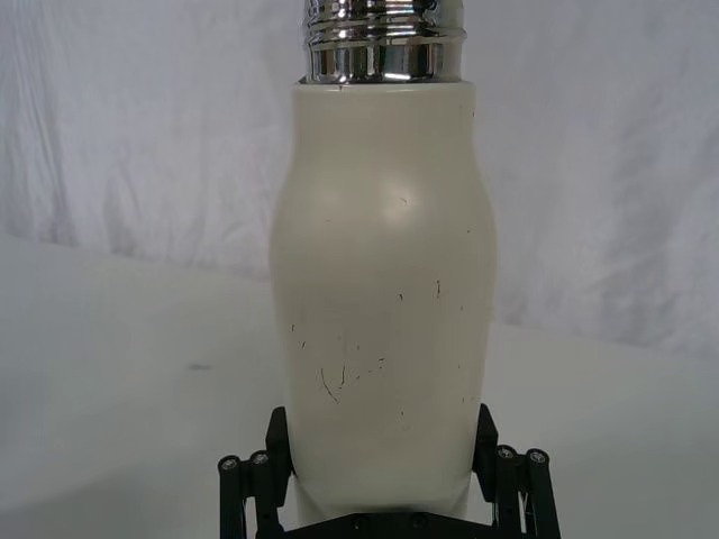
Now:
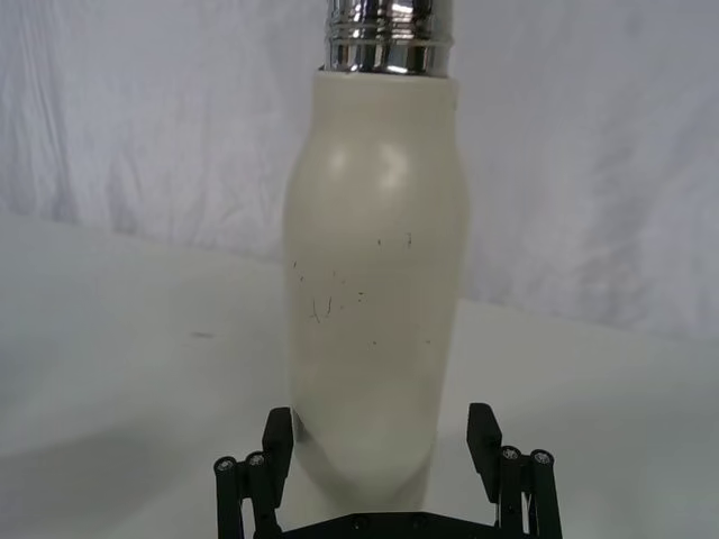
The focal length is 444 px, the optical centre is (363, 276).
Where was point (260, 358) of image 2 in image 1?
[259, 393]
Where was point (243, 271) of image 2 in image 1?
[243, 293]
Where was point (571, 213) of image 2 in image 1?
[590, 226]
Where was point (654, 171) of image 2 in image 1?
[680, 179]
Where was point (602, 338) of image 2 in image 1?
[630, 361]
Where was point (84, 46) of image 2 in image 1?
[78, 63]
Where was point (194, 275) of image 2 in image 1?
[192, 299]
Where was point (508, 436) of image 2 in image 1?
hidden
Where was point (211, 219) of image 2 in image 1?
[211, 237]
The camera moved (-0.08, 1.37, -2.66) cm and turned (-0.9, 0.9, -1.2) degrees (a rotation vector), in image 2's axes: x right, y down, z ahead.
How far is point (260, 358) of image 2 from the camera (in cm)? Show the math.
In image 1: (259, 393)
Lens distortion: small
Without the rotation = (259, 393) rotated by (0.9, -0.9, 1.2) degrees = (250, 384)
Disparity in y = 384 - 358 = 26 px
Pixels from centre = 384 - 276 = 108 px
Depth = (focal length * move down - pixels from centre * move ahead) / disparity = (444 * 1.37 - 108 * (-2.66)) / 26 = (608.28 - (-287.28)) / 26 = 895.56 / 26 = 34.4 cm
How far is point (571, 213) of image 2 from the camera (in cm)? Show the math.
In image 1: (590, 226)
Lens distortion: small
Without the rotation = (590, 226) rotated by (0.9, -0.9, 1.2) degrees = (583, 224)
Disparity in x = 583 - 571 = 12 px
Pixels from centre = 583 - 363 = 220 px
Depth = (focal length * move right - pixels from centre * move ahead) / disparity = (444 * (-0.08) - 220 * (-2.66)) / 12 = (-35.52 - (-585.2)) / 12 = 549.68 / 12 = 45.8 cm
